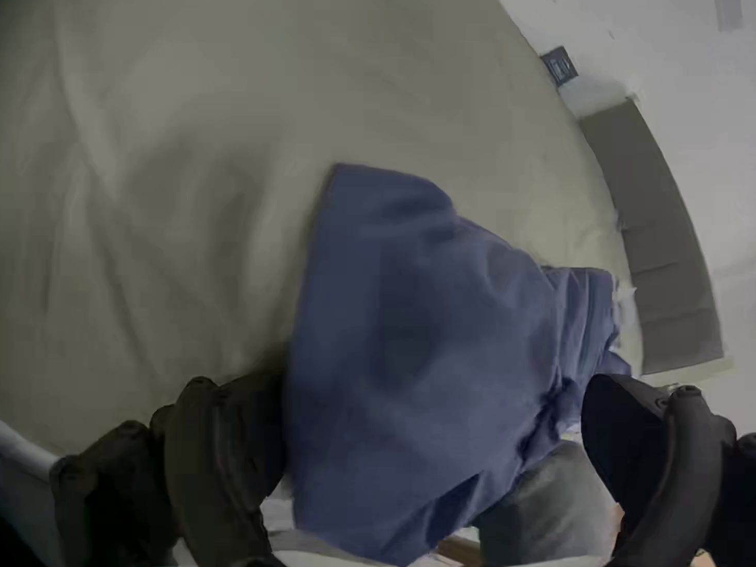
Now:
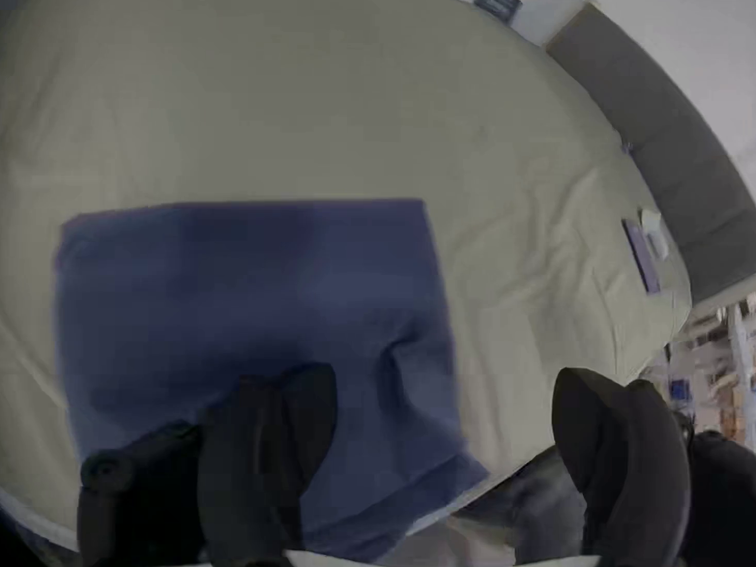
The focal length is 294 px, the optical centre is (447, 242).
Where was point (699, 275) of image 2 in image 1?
[648, 353]
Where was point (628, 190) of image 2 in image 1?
[614, 261]
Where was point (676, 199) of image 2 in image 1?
[648, 284]
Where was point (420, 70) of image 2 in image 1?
[517, 89]
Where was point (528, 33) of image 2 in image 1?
[570, 103]
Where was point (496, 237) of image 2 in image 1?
[549, 237]
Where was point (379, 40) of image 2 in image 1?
[495, 50]
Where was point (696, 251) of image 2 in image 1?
[652, 332]
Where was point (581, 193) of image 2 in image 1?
[589, 242]
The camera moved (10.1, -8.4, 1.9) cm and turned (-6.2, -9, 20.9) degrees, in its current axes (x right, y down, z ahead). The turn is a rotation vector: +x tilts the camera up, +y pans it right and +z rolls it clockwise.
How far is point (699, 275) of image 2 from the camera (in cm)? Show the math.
Same point in image 1: (648, 353)
Lens distortion: too large to triangulate
Estimated depth ≈ 60.0 cm
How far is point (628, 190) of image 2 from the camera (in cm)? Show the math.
Same point in image 1: (614, 261)
Lens distortion: too large to triangulate
Estimated depth ≈ 63.3 cm
